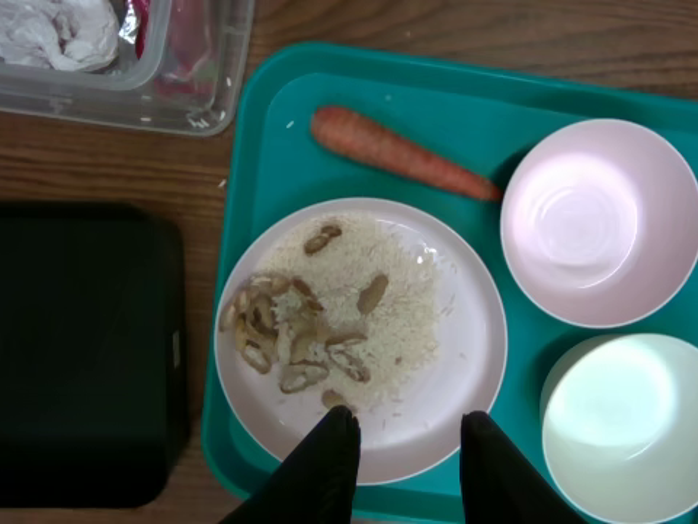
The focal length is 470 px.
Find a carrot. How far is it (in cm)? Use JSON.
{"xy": [346, 131], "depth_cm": 28.3}
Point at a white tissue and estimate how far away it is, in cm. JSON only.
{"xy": [47, 34], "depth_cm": 26.1}
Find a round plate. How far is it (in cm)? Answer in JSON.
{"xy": [407, 427], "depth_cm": 32.2}
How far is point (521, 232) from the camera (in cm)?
30.6
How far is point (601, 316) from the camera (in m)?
0.284
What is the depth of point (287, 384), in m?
0.312
